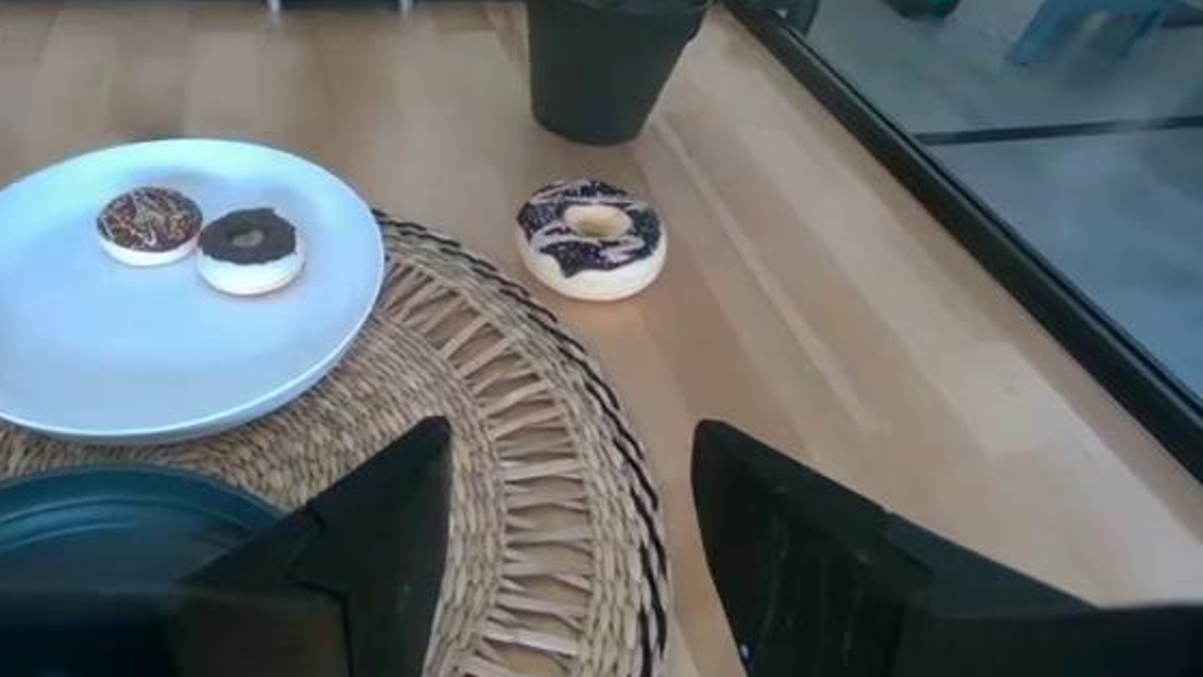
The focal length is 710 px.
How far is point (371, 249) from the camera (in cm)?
34.9
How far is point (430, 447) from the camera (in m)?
0.093
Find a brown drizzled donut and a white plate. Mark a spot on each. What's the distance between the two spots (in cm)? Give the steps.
Brown drizzled donut: at (246, 238), depth: about 33.9 cm
White plate: at (98, 348), depth: about 31.1 cm
Gap in the image plane: about 7.7 cm
Depth gap = 33.9 - 31.1 = 2.8 cm
Straight-line distance = sqrt(gap in the image plane^2 + depth gap^2) = sqrt(7.7^2 + 2.8^2) = 8.2 cm
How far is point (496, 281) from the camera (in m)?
0.375
